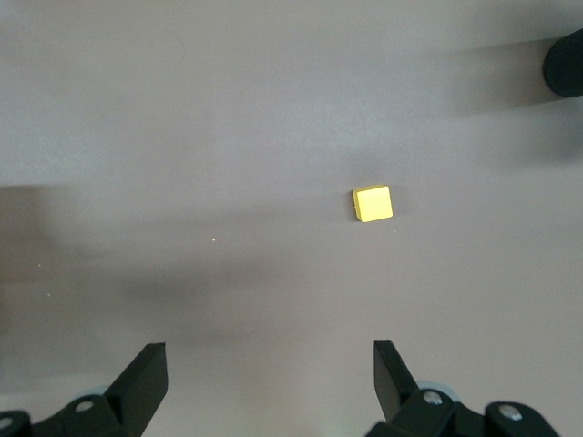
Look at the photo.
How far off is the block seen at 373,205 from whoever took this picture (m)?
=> 0.544 m
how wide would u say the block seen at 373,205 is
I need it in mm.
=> 56 mm
